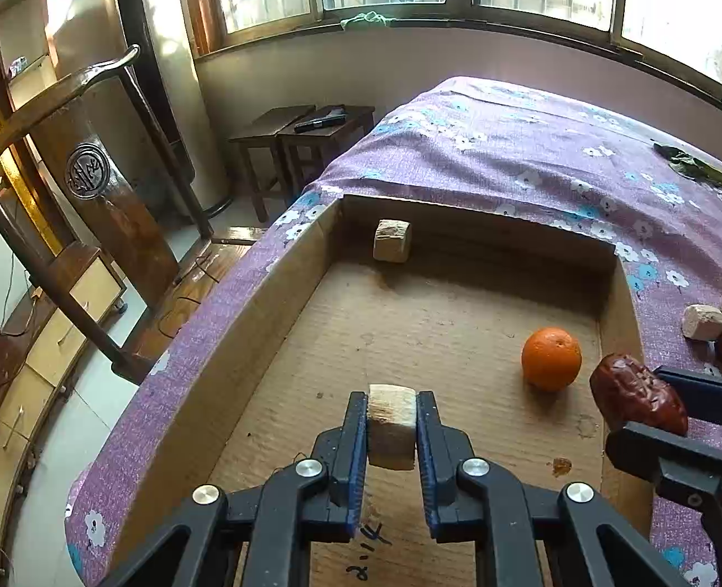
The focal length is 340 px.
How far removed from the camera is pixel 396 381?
0.578 feet

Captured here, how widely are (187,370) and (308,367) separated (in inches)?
3.21

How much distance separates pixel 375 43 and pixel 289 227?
1.27 metres

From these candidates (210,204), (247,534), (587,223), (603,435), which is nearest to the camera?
(247,534)

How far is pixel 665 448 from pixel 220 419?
19.1cm

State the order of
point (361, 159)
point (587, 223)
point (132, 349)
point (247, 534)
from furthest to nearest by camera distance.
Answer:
1. point (132, 349)
2. point (361, 159)
3. point (587, 223)
4. point (247, 534)

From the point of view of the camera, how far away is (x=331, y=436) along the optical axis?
0.314ft

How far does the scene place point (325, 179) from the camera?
12.72 inches

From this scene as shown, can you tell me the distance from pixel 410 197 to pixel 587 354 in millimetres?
196

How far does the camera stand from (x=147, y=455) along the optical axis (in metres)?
0.16

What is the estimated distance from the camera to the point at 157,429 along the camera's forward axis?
6.58 inches

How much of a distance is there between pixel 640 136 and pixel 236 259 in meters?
0.83

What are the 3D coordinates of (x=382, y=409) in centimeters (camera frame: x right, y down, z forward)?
(0.7, 3.9, 10.9)

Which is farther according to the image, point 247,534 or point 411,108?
point 411,108

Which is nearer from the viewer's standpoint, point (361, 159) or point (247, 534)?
point (247, 534)

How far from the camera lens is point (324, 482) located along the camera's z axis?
75 mm

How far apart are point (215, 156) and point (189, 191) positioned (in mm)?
1180

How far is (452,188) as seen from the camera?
0.977 feet

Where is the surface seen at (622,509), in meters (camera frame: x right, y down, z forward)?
(0.115, 0.096, 0.094)

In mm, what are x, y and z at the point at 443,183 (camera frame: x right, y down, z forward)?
(76, -105, 305)

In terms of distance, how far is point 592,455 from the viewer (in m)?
0.13

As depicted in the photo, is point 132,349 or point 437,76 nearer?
point 132,349

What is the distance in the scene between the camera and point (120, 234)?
518 millimetres
